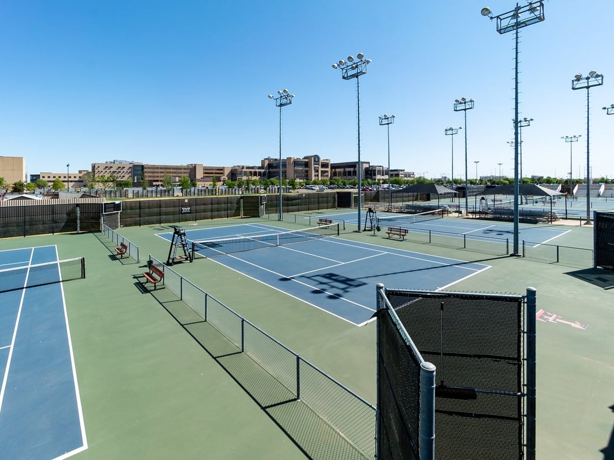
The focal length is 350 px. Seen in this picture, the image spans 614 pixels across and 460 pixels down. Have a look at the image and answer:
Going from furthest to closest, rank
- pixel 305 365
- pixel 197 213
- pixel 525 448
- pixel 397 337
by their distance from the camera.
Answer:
pixel 197 213 > pixel 305 365 > pixel 525 448 > pixel 397 337

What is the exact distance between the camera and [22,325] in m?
12.1

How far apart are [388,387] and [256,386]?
5205mm

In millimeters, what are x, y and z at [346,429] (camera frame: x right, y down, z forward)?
(776, 3937, 6863)

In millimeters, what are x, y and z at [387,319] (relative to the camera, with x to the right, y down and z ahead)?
(888, 984, 3821)

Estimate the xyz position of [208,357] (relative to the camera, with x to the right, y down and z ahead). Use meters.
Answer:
(-2.73, 3.53, 9.75)

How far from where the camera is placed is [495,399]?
418cm

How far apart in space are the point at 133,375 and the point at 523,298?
886cm

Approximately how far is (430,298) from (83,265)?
714 inches

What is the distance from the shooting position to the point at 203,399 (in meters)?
7.83

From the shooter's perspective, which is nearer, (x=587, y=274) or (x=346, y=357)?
(x=346, y=357)

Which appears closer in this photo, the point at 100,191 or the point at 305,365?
the point at 305,365

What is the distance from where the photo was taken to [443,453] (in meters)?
4.18

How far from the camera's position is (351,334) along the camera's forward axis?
431 inches

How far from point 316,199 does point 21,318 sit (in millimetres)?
44963

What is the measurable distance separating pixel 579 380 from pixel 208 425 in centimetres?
849

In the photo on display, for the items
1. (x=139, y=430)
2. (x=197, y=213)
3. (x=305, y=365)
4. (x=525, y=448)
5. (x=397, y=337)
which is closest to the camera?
(x=397, y=337)

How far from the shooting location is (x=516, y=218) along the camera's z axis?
815 inches

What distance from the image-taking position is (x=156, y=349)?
10.2m

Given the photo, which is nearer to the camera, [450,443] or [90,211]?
[450,443]

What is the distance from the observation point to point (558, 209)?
2136 inches

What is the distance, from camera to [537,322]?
11732 mm

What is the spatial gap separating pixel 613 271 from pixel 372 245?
44.7 ft
